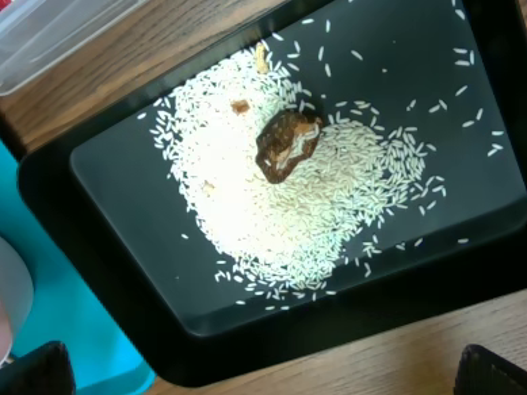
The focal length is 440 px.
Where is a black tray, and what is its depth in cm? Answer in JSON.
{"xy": [100, 196], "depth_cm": 29.2}
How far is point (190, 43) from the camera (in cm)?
24.5
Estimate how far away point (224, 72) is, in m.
0.245
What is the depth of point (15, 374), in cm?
7.6
